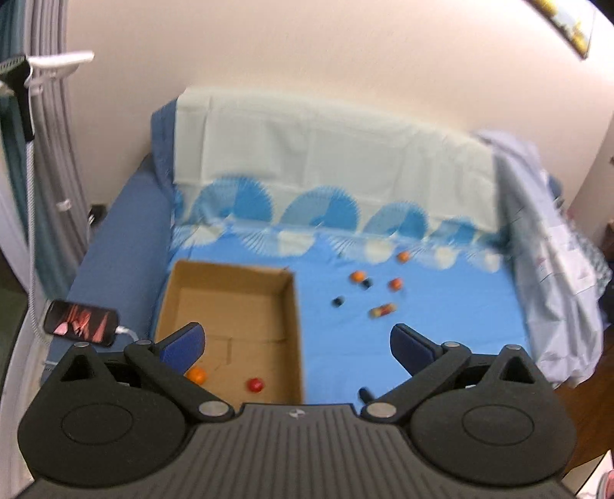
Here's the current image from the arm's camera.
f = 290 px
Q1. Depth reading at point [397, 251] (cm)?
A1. 97.1

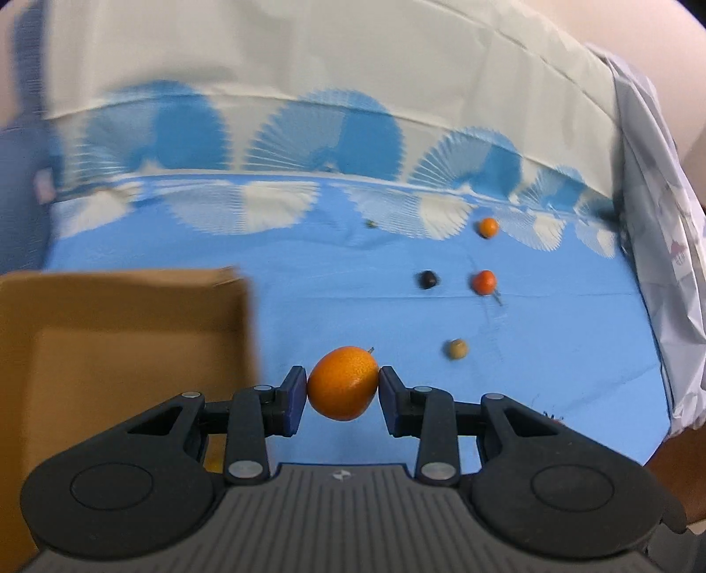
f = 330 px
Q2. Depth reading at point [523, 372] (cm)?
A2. 41.9

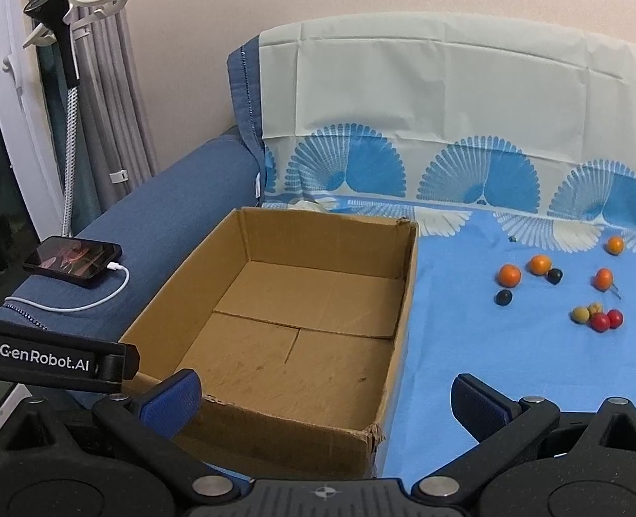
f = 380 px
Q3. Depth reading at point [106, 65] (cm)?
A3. 86.7

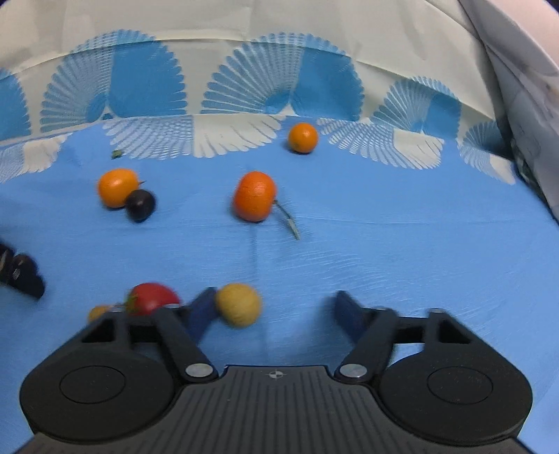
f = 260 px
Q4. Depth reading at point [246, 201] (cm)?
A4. 19.2

